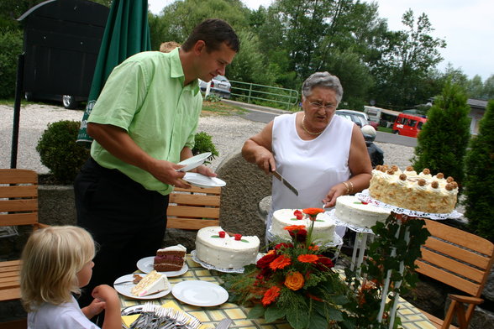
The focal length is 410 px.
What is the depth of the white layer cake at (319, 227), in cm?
202.1
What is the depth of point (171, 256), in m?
2.047
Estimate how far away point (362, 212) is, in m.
1.899
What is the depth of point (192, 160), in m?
1.955
